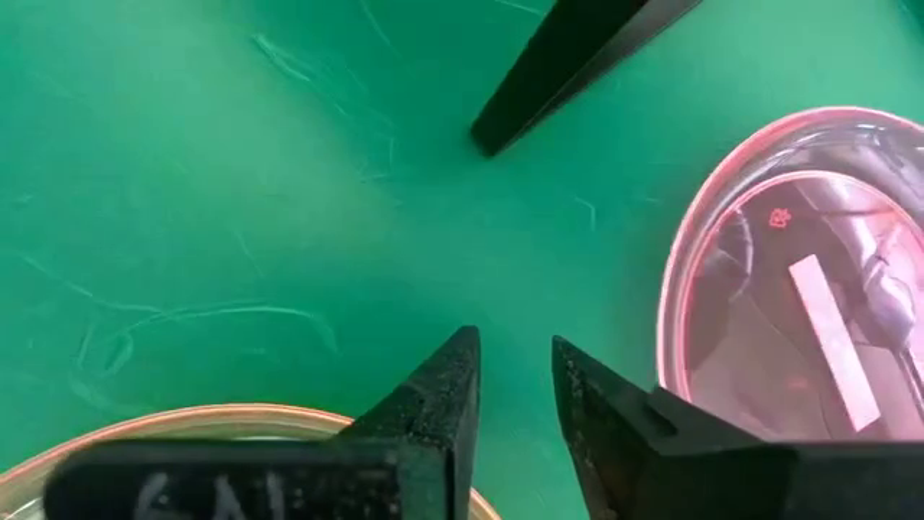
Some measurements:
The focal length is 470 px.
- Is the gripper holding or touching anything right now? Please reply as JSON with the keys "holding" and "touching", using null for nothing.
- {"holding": null, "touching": null}
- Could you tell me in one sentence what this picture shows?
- A black two-fingered gripper is open above a scuffed green surface, with a clear pink-rimmed container on the right, part of an orange-rimmed round object at the lower left, and a dark object at the top.
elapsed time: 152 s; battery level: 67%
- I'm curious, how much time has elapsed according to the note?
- The elapsed time is 152 s.
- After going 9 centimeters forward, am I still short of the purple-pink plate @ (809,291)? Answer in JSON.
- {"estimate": false}
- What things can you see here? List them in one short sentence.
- I can see black gripper jaws, a green surface, a pinkish clear round container, an orange-rimmed round object and a long black object.
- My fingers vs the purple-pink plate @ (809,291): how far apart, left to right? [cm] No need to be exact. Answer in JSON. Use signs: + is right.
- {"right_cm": 10}
